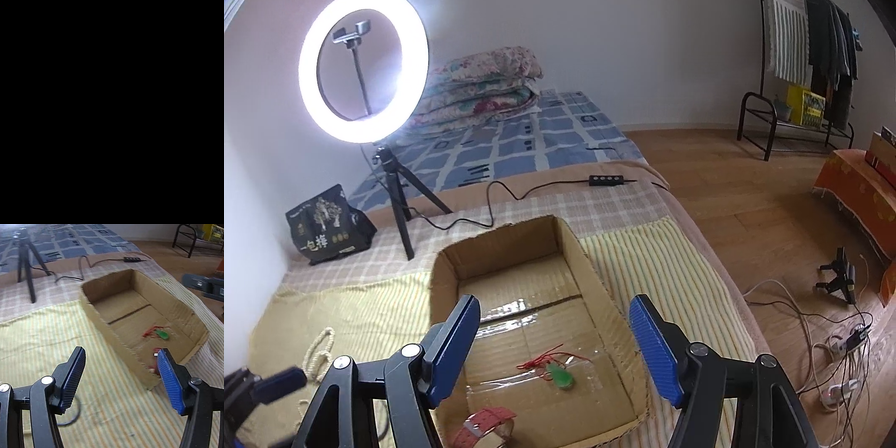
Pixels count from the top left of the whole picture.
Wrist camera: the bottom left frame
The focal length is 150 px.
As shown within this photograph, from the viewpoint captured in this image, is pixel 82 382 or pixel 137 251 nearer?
pixel 82 382

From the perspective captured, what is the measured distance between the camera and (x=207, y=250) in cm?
185.7

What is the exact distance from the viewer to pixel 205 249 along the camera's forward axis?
6.074 feet

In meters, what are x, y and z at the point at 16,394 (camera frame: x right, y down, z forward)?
(-0.054, 0.035, 0.070)

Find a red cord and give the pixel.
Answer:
[148, 333]

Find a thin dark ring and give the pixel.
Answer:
[70, 413]

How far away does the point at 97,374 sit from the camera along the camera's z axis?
0.269m

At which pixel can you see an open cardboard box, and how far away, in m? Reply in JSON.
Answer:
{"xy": [184, 306], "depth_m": 0.310}

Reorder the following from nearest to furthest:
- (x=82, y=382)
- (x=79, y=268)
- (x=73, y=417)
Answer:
(x=73, y=417) → (x=82, y=382) → (x=79, y=268)

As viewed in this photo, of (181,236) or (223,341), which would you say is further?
(181,236)

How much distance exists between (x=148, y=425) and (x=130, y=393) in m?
0.066

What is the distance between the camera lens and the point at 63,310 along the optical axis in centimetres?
35.1

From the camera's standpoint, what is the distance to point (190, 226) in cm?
124.7

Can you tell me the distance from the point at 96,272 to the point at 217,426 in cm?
53.7

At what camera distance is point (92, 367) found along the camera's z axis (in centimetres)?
27.6

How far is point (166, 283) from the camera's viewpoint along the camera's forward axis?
0.459 meters

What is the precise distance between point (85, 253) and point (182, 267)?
113.0 centimetres

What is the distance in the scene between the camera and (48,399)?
70 mm

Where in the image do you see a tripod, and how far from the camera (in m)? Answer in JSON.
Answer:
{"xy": [25, 261], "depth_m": 0.320}

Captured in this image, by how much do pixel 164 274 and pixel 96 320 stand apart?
358 millimetres

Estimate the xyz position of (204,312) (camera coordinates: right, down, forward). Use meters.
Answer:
(0.273, -0.060, 0.392)
